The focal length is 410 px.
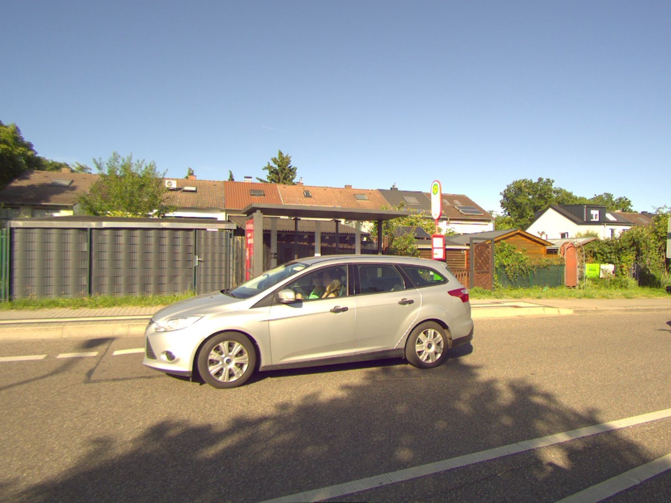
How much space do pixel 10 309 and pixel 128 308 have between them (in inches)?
82.0

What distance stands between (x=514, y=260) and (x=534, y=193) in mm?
67276

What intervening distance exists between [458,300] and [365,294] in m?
1.44

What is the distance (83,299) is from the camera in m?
9.39

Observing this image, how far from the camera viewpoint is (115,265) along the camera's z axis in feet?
34.9

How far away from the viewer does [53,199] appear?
28018mm

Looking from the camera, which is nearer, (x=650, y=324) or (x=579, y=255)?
(x=650, y=324)

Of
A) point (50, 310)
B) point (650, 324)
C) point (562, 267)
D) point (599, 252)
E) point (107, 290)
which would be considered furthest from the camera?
point (599, 252)

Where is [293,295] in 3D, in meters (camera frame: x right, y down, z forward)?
(-0.50, 0.51, 4.92)

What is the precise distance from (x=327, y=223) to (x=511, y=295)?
624 centimetres

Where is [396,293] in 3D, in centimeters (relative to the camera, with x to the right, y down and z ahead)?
(79, 52, 533)

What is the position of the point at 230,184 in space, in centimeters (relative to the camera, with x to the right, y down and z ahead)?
(-926, -570, 3657)

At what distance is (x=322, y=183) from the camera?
40.3 metres

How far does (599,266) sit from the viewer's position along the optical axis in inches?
734

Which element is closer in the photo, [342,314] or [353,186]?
[342,314]

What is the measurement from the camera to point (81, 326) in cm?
707

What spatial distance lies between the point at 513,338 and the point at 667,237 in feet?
47.1

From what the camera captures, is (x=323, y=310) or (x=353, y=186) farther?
(x=353, y=186)

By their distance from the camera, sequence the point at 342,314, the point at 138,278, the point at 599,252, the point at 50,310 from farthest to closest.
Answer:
the point at 599,252, the point at 138,278, the point at 50,310, the point at 342,314

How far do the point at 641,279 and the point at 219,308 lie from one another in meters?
23.0

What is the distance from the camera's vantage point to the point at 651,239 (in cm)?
2083

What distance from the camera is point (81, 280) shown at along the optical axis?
10.2 m

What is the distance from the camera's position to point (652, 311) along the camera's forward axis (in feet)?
36.1
